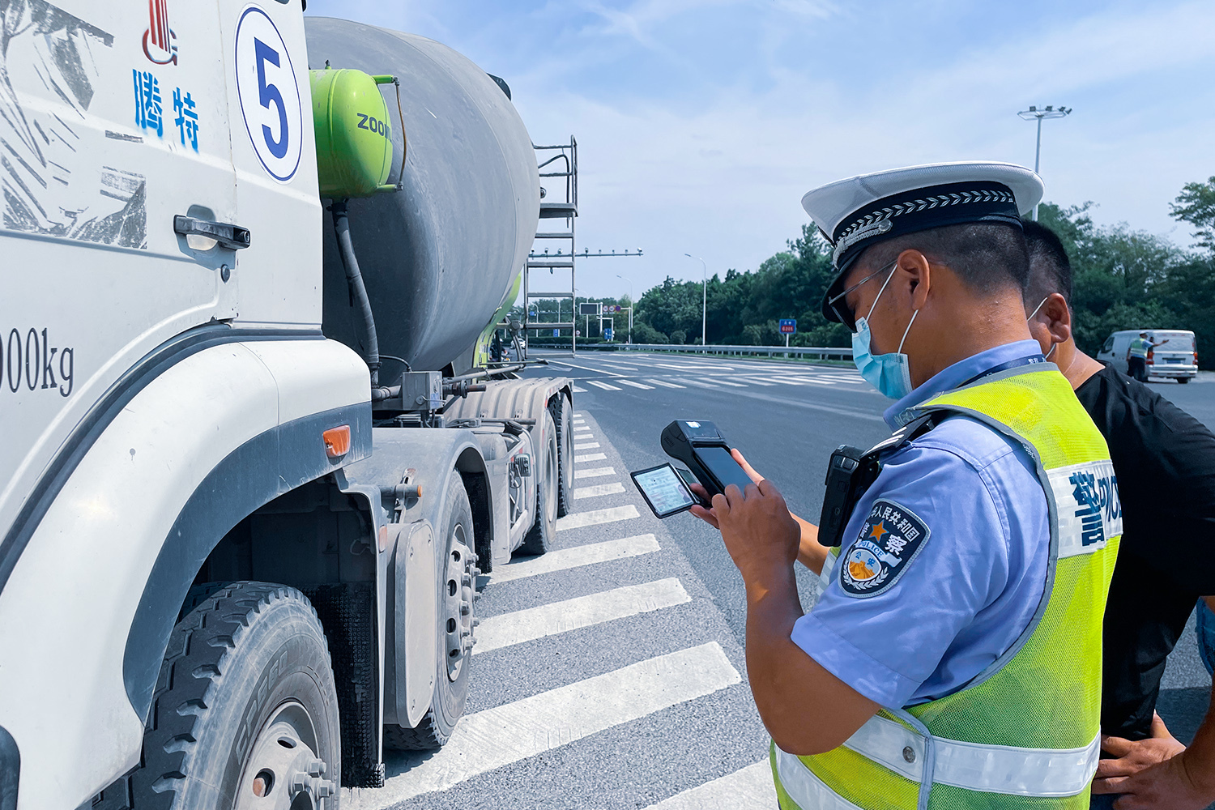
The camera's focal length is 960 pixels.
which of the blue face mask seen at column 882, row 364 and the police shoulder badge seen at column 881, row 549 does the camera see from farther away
Probably the blue face mask.

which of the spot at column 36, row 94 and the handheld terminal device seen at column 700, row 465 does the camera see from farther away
Probably the handheld terminal device seen at column 700, row 465.

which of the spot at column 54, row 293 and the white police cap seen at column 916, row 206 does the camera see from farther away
Probably the white police cap seen at column 916, row 206.

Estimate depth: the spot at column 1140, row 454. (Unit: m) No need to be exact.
Maybe 1.30 m.

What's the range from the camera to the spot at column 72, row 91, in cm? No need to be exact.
Its depth is about 96 cm.

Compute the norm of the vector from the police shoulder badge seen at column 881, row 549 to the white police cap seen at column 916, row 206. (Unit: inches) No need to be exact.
Approximately 16 in.

